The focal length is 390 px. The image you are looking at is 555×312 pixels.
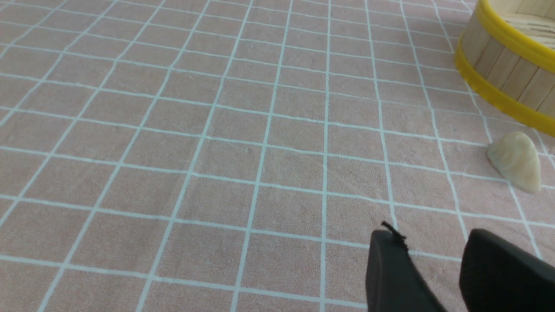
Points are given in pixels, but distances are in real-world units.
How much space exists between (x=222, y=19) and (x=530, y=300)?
43.7 cm

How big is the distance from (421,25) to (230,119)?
1.040 ft

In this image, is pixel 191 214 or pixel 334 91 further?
pixel 334 91

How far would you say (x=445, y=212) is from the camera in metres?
0.281

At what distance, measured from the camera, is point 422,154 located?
1.062 ft

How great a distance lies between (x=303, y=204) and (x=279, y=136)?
0.072 m

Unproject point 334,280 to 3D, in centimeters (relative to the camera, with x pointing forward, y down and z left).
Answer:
(23.1, 7.0, -3.2)

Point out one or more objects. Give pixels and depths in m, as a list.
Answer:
- cream dumpling (515,160): 0.319 m
- steamer wall (502,65): 0.370 m

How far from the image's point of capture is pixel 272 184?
0.279m

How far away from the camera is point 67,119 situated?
11.87 inches

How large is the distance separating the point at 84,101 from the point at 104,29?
0.125 metres

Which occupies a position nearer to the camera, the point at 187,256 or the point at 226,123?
the point at 187,256

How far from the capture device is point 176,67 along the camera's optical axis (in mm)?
372

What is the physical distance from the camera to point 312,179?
28.8cm

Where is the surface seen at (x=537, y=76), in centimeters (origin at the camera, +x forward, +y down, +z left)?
(34.5, -7.4, -22.5)

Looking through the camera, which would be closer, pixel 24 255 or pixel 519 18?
pixel 24 255

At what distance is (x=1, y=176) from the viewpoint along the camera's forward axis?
255 mm

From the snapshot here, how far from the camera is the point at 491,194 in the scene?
0.300 m
